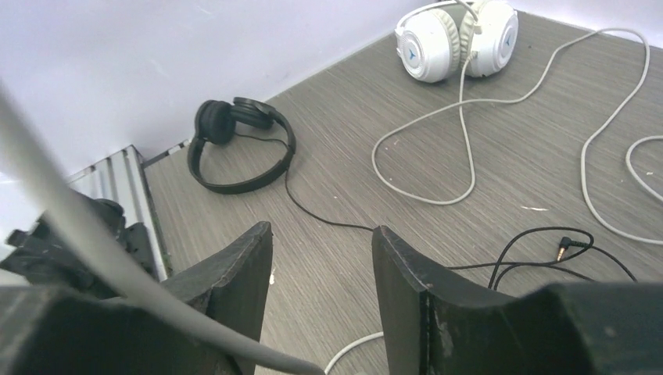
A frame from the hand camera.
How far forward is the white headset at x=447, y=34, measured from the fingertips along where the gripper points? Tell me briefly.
Approx. 37.2 centimeters.
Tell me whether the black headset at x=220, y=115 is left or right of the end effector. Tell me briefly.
Left, as far as I can tell.
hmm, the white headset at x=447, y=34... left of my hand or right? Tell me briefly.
Right, no doubt.
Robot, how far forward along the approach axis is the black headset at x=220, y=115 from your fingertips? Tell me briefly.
33.7 centimeters or so.
